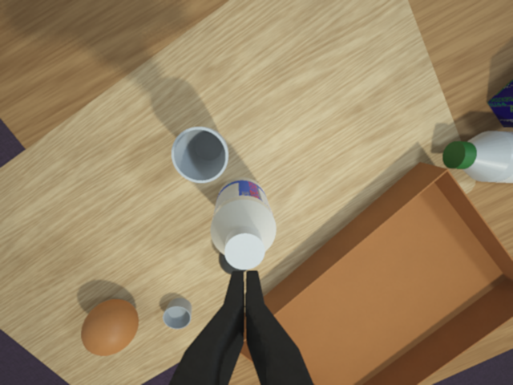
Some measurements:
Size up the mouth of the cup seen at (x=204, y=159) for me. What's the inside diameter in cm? 4.3 cm
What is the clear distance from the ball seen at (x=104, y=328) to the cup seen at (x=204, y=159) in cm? 19.1 cm
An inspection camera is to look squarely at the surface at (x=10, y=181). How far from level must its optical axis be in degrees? 90°
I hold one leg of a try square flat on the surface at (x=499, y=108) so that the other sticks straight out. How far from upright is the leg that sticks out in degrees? 90°
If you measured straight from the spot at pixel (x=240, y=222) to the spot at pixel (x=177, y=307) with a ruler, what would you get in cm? 20.6 cm
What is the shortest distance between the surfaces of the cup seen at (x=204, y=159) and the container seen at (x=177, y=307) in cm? 18.1 cm
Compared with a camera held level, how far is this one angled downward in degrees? 73°
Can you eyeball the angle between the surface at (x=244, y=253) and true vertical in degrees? 90°
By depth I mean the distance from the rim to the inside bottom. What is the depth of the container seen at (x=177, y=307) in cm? 1.4 cm
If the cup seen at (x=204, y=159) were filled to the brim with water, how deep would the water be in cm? 6.8 cm
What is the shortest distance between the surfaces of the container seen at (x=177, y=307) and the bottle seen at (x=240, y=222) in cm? 12.4 cm
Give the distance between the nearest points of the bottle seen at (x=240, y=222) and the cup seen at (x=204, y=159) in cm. 2.2 cm
